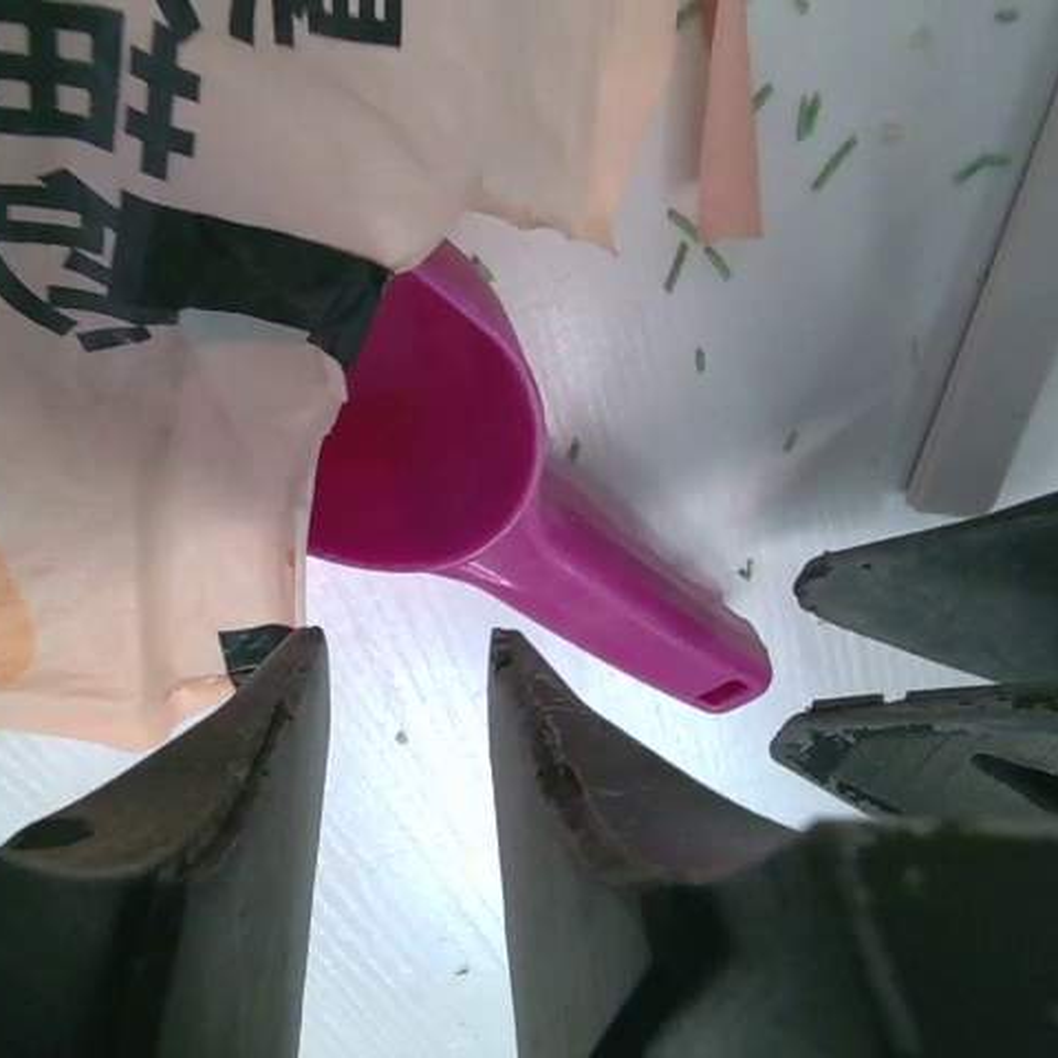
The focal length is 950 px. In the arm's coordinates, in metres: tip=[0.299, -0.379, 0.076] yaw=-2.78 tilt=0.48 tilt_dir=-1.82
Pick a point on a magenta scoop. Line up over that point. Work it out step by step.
Magenta scoop: at (448, 501)
Going straight down, the gripper lands at: (364, 562)
Error right in the picture ≈ 0.015 m
Error up in the picture ≈ 0.012 m
Picture right, in the arm's axes = (cos(yaw), sin(yaw)) = (cos(-2.78), sin(-2.78)) = (-0.935, -0.354)
Picture up, in the arm's axes = (-sin(yaw), cos(yaw)) = (0.354, -0.935)
Move = error right · picture right + error up · picture up = 0.015 · (-0.935, -0.354) + 0.012 · (0.354, -0.935) = (-0.010, -0.017) m
New position = tip + move = (0.299, -0.379) + (-0.010, -0.017) = (0.289, -0.396) m
Distance to move = √((-0.010)² + (-0.017)²) = 0.01972 m
Lined up to begin with (within 0.02 m)? 0.01972 < 0.02, so yes
